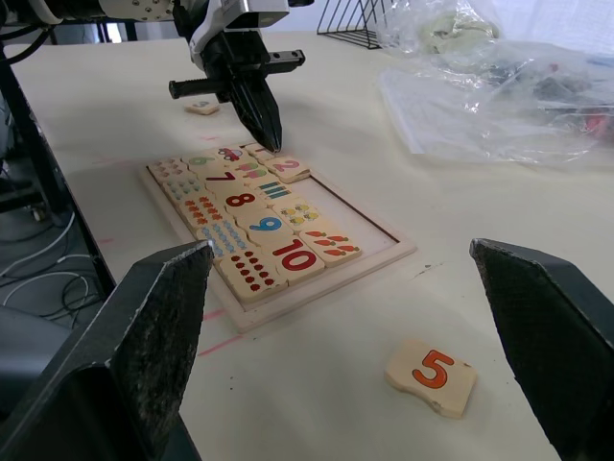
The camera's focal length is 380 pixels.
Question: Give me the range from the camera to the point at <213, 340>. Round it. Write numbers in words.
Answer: Nineteen centimetres

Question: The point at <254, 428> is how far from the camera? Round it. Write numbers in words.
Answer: Fifteen centimetres

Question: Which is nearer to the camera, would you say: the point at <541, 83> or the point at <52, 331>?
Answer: The point at <52, 331>

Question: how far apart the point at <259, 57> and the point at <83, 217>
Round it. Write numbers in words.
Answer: Nineteen centimetres

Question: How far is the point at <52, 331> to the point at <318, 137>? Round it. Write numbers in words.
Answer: Thirty-four centimetres

